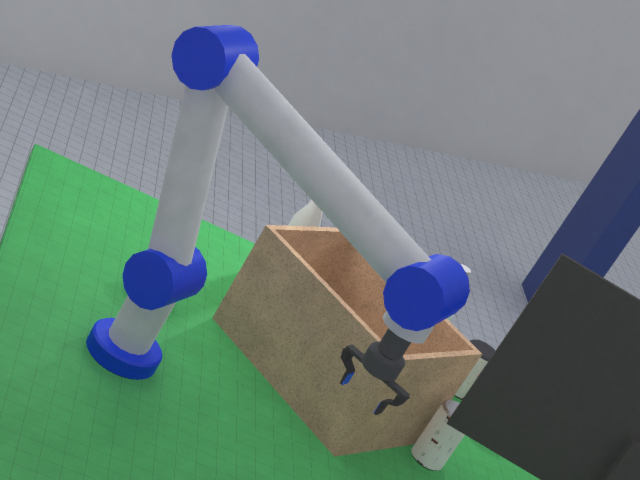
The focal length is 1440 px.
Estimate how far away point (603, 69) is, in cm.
689.1
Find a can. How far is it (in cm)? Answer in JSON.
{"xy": [437, 439], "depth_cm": 262.0}
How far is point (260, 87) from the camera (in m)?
2.22
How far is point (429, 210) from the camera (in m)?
5.92
